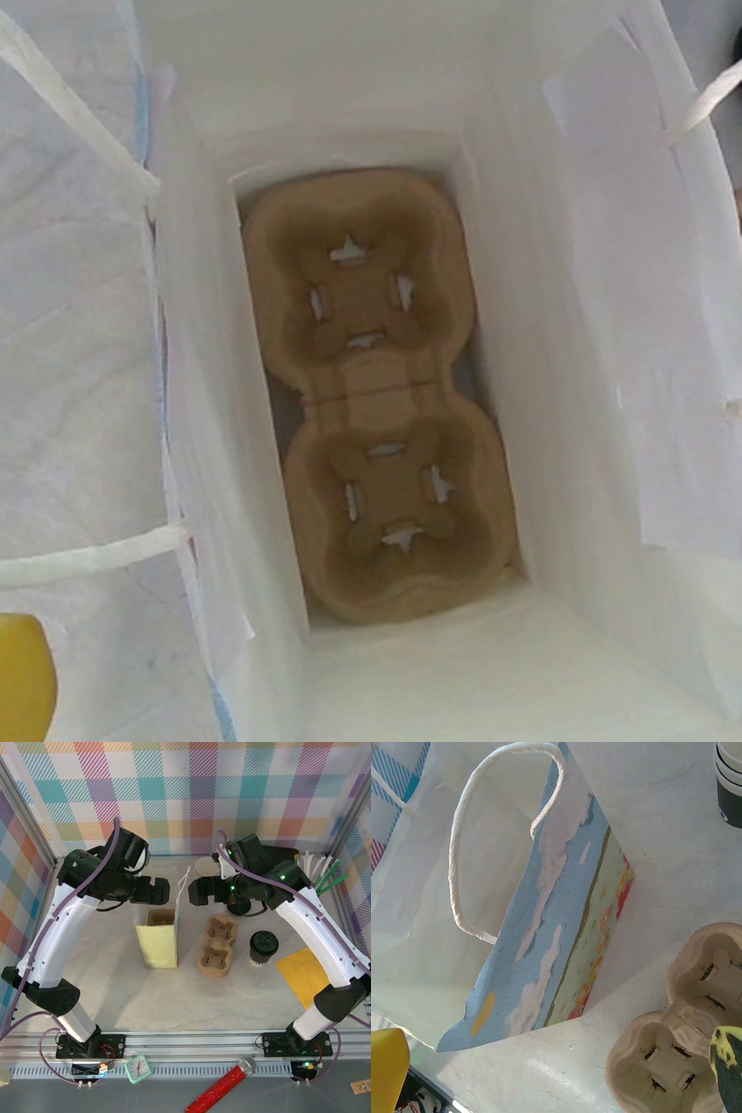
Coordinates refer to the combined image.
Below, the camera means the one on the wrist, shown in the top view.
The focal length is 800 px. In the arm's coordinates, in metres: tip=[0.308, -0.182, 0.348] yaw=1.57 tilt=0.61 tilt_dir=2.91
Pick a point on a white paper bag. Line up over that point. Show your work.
White paper bag: pixel (622, 278)
Going straight down, the gripper lands at: (351, 511)
Offset right in the image ≈ 0.062 m
Offset up in the image ≈ 0.071 m
Image right, in the arm's axes = (cos(yaw), sin(yaw)) = (cos(1.57), sin(1.57)) = (0.001, 1.000)
Image up, in the arm's axes = (-sin(yaw), cos(yaw)) = (-1.000, 0.001)
Move = offset right × image right + offset up × image up = 0.062 × (0.001, 1.000) + 0.071 × (-1.000, 0.001) = (-0.071, 0.062) m
New position = tip + move = (0.308, -0.182) + (-0.071, 0.062) = (0.237, -0.120) m
Distance to move = √((-0.071)² + 0.062²) = 0.094 m
Lined up to begin with (within 0.02 m)? 0.094 ≥ 0.02, so no
